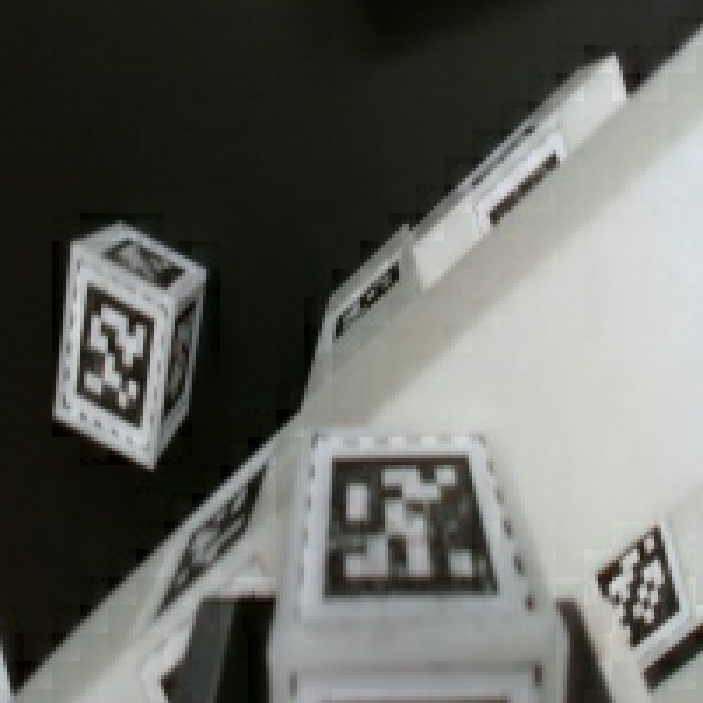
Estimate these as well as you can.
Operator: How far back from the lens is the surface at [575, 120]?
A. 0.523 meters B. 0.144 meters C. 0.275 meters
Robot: B
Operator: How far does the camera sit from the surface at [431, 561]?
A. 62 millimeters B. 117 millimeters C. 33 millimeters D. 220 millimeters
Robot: A
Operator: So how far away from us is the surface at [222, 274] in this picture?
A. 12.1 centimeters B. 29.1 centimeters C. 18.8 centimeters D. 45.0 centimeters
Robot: C
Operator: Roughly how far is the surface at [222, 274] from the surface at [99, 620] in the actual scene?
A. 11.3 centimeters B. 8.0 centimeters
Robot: B
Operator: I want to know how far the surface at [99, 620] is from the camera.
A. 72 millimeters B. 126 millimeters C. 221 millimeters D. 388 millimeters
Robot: B
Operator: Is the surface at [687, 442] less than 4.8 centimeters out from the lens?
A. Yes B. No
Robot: B
